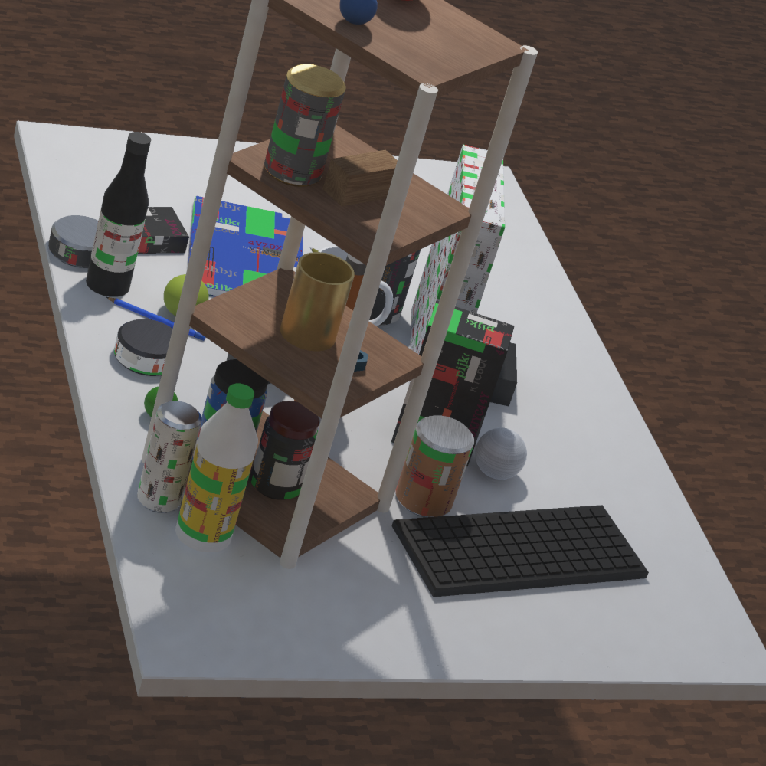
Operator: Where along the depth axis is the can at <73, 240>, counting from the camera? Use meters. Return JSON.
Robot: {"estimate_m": 3.0}
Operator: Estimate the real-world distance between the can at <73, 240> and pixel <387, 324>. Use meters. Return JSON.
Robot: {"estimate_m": 0.4}
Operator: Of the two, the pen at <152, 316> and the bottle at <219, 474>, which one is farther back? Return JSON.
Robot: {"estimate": "pen"}
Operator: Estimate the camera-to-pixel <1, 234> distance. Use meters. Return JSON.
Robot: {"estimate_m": 4.8}
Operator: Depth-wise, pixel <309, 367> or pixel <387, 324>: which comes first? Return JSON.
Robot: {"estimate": "pixel <309, 367>"}
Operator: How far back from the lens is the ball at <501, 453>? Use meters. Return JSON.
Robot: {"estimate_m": 2.9}
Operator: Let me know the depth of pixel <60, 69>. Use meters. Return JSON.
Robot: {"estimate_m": 5.4}
